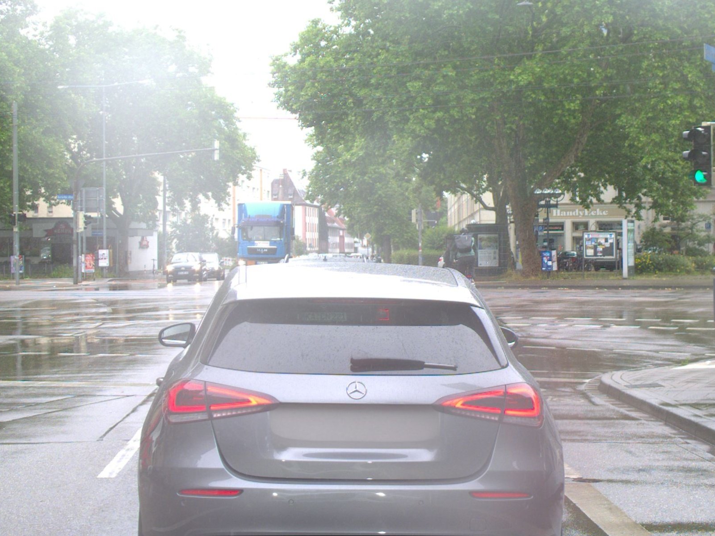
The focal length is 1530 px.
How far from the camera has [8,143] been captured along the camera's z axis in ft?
260

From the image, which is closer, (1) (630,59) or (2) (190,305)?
(2) (190,305)

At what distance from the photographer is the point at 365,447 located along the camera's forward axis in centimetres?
586

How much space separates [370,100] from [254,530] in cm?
6299

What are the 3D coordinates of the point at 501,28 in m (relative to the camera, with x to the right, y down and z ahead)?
(6.08, -10.07, 64.77)

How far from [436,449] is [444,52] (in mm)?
57603

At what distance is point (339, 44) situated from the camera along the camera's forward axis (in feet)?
221

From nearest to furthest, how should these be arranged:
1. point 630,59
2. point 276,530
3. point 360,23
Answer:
point 276,530 → point 630,59 → point 360,23

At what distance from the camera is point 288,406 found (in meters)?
5.79

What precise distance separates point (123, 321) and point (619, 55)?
64.1 metres

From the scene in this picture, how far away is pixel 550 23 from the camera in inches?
2845

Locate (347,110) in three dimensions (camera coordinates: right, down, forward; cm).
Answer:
(-42, -695, 6814)

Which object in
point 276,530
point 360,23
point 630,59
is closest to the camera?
point 276,530

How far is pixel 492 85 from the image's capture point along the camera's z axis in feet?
201

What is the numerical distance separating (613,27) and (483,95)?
1160cm

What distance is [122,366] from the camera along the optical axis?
5.82 meters

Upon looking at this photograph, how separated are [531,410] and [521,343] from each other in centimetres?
27

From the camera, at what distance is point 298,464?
19.0ft

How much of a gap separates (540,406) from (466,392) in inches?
11.5

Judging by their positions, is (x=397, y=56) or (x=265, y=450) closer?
(x=265, y=450)

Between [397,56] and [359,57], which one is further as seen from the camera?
[359,57]

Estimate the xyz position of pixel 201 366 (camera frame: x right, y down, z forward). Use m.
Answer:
(-0.60, 0.38, 5.85)

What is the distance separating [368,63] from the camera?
63.2m
